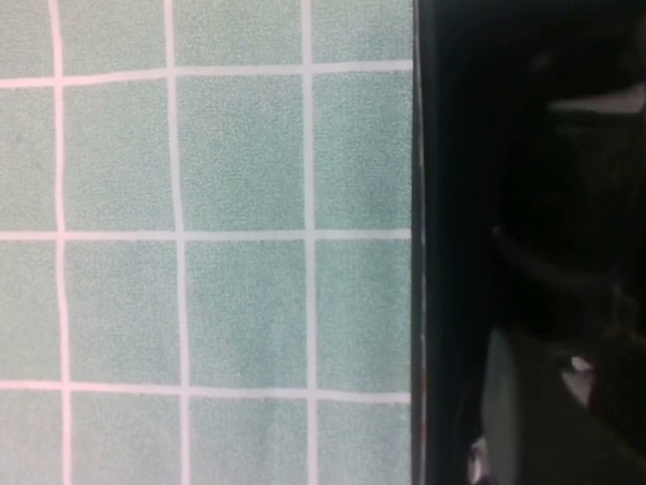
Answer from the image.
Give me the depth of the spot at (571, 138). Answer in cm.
16.6cm

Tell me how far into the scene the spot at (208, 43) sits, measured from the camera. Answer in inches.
8.6in

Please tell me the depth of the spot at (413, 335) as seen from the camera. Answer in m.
0.207m

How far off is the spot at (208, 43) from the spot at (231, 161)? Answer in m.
0.040m

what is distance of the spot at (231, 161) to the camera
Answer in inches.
8.6in

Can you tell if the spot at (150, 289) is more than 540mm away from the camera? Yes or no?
No

